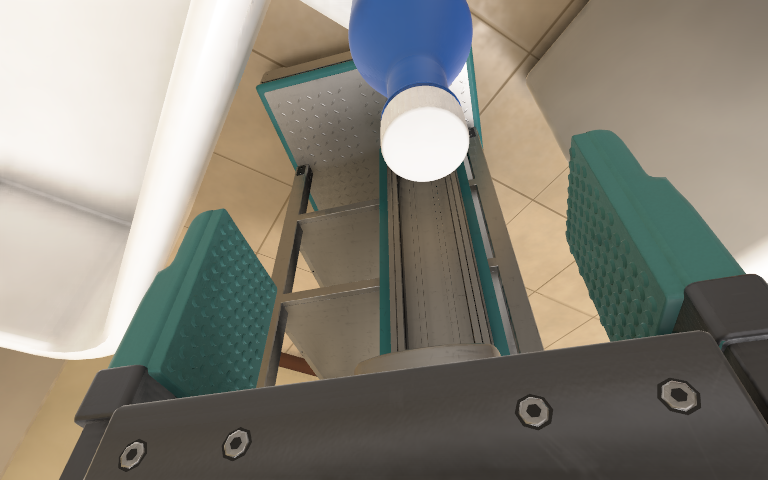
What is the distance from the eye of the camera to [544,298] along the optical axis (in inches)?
78.00

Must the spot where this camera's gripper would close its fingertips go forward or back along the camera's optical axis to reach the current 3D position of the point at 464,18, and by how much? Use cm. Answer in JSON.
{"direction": "forward", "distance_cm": 8.3}

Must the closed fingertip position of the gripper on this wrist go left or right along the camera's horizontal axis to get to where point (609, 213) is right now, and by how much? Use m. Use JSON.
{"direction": "right", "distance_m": 0.042}

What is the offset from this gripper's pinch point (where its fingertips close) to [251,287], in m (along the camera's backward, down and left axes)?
(-0.001, 0.019, 0.045)

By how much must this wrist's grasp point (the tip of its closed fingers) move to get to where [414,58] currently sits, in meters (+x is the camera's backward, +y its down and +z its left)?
(-0.052, -0.071, -0.008)

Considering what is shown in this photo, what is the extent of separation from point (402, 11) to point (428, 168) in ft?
0.27

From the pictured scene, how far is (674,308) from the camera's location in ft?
0.25

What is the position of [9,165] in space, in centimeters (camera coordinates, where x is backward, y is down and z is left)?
(-43.9, -7.4, 37.3)

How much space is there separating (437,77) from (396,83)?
16 millimetres

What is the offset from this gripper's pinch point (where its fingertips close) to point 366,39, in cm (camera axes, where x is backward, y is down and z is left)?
(-7.8, -9.0, 1.4)

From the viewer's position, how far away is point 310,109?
117.6 centimetres

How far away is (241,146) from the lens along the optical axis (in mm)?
1416

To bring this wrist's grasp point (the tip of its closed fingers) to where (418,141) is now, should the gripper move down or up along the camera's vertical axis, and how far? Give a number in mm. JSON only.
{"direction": "up", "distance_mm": 30}

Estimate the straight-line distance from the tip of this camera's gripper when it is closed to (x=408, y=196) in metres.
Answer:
0.95

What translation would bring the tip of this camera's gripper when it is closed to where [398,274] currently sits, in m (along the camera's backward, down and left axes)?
(-0.724, 0.072, -0.023)

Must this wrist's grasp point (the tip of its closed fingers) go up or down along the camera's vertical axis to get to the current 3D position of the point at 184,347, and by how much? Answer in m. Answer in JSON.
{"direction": "down", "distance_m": 0.029}

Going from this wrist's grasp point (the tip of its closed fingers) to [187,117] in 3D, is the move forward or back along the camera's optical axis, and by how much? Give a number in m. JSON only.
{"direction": "forward", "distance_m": 0.095}

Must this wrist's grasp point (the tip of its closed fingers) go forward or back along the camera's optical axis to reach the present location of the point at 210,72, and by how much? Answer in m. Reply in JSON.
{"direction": "forward", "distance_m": 0.080}

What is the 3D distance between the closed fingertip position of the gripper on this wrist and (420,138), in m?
0.04

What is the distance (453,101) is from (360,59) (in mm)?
84
